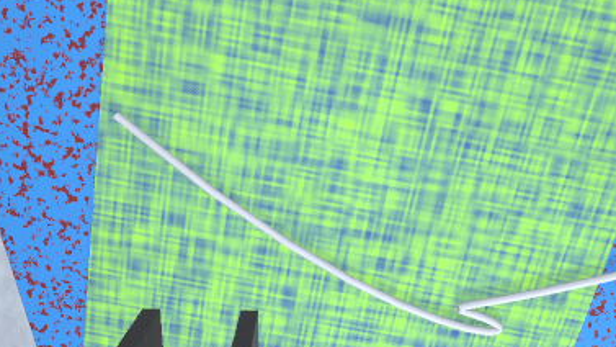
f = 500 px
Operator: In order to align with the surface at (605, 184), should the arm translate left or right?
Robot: right
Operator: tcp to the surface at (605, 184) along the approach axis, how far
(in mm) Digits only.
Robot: 246
